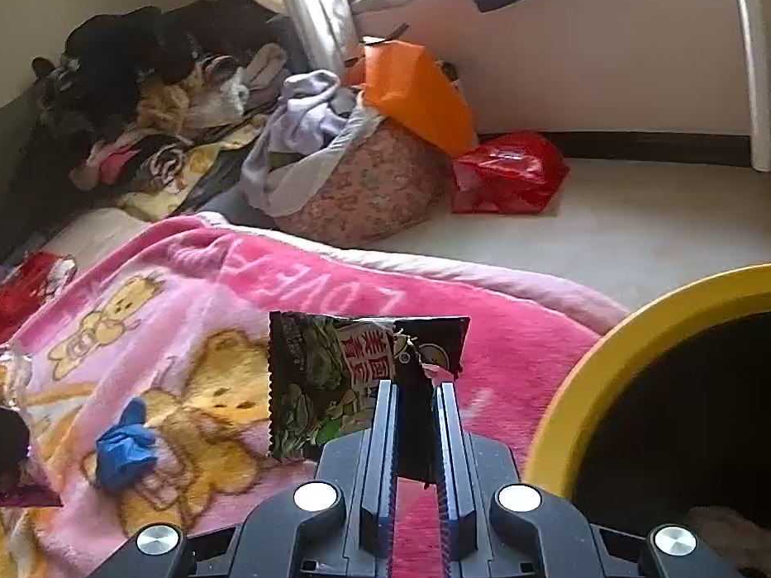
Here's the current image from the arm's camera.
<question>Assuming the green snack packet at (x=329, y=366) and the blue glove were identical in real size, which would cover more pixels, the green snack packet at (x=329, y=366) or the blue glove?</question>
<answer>the green snack packet</answer>
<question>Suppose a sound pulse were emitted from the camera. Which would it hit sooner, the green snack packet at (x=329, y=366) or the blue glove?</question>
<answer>the green snack packet</answer>
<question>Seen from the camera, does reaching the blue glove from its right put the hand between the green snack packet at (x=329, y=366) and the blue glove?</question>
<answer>yes</answer>
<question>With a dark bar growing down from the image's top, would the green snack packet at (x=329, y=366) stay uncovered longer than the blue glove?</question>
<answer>no</answer>
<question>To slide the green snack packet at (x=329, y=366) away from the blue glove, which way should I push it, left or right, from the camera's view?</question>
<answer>right</answer>
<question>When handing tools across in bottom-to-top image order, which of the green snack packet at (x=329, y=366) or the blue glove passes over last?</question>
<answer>the green snack packet</answer>
